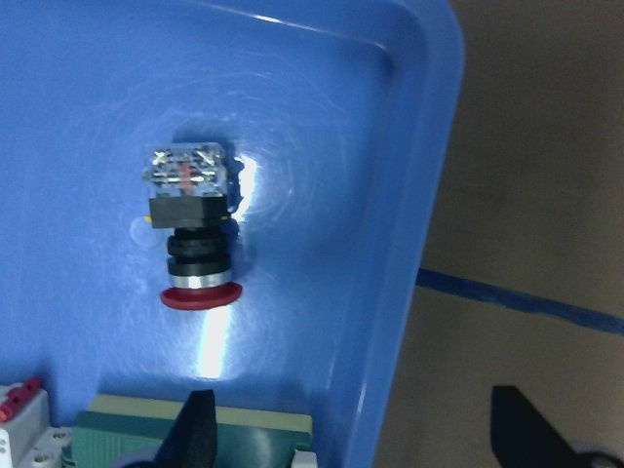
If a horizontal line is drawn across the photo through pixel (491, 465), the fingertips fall above it.
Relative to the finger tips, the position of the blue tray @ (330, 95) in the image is higher.
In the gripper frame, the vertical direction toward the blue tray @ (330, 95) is up.
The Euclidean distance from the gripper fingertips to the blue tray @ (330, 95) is 13.2 cm.
